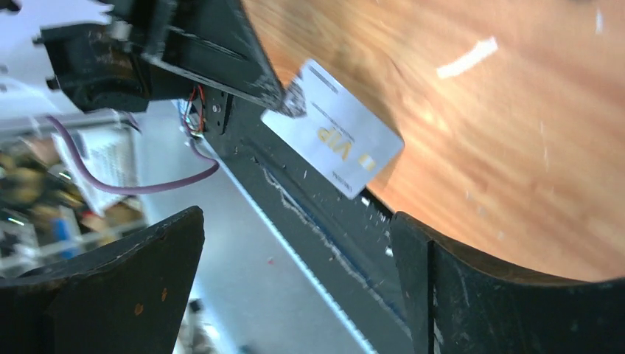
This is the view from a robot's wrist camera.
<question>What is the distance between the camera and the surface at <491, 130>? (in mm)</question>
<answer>170 mm</answer>
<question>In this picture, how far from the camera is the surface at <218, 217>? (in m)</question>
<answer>0.474 m</answer>
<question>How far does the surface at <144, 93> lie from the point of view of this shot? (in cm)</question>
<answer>35.6 cm</answer>
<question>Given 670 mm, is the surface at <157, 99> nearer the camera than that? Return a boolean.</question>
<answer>true</answer>
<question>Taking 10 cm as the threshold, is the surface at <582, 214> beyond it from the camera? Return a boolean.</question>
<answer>true</answer>
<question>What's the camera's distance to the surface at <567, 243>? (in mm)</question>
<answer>156 mm</answer>
